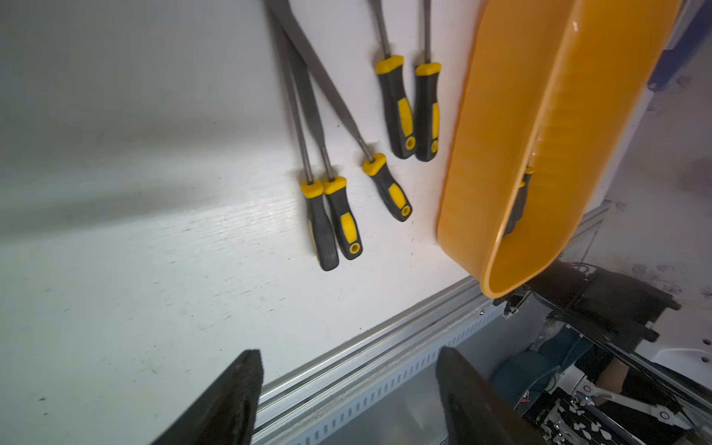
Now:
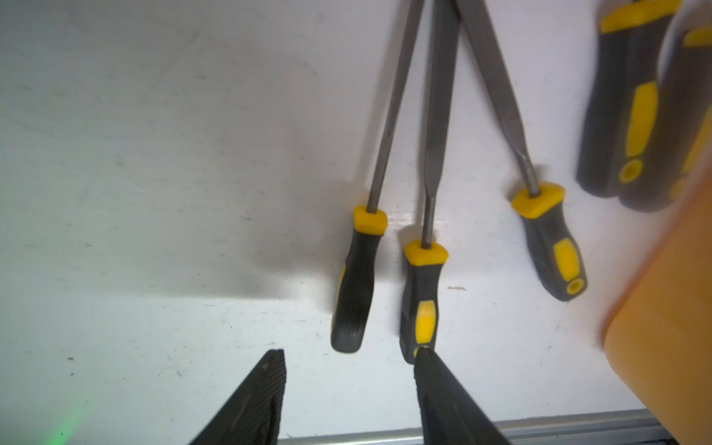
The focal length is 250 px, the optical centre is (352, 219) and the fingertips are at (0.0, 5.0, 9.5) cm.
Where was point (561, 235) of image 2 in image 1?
[391, 182]
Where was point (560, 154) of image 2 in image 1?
[379, 139]
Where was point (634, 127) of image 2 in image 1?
[403, 121]
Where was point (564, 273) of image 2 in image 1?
[398, 204]
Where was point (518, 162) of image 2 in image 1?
[359, 144]
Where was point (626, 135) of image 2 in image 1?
[401, 125]
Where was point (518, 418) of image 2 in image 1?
[412, 305]
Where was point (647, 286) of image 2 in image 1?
[444, 201]
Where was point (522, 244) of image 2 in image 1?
[376, 194]
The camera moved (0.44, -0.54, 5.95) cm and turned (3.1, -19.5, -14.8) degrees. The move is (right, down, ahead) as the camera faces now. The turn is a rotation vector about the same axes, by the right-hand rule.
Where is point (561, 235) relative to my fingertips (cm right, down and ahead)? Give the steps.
Same point in image 1: (391, 182)
Lens distortion: small
With the camera's turn undone = (391, 182) rotated by (-3.1, 19.5, 14.8) degrees = (493, 216)
Parallax in x = 493 - 561 = -68 px
Pixels from centre = 493 - 352 = 141 px
Depth = (focal length * move right - pixels from centre * move ahead) / parallax = (250 * 0.44 - 141 * 5.95) / (-68) = (110 - 838.95) / (-68) = -728.95 / (-68) = 10.7 cm
Right of the camera = (x - centre x) * depth / focal length = (561 - 352) * 10.7 / 250 = 8.9 cm
Down from the camera = (y - centre y) * depth / focal length = (235 - 219) * 10.7 / 250 = 0.7 cm
Offset = (right, down, depth) - fingertips = (8.9, 0.7, 10.7) - (0.0, 5.0, 9.5) = (8.9, -4.3, 1.2) cm
If I closed now, would that point be between the fingertips? no
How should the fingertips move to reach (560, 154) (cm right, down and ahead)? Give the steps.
Same point in image 1: (379, 139)
Lens distortion: small
With the camera's turn undone = (379, 139) rotated by (-3.1, 19.5, 14.8) degrees = (491, 167)
Parallax in x = 491 - 560 = -69 px
Pixels from centre = 491 - 352 = 139 px
Depth = (focal length * move right - pixels from centre * move ahead) / parallax = (250 * 0.44 - 139 * 5.95) / (-69) = (110 - 827.05) / (-69) = -717.05 / (-69) = 10.4 cm
Right of the camera: about 8.7 cm
Down from the camera: about -2.5 cm
Offset = (right, down, depth) - fingertips = (8.7, -2.5, 10.4) - (0.0, 5.0, 9.5) = (8.7, -7.5, 0.9) cm
If I closed now, would that point be between the fingertips? no
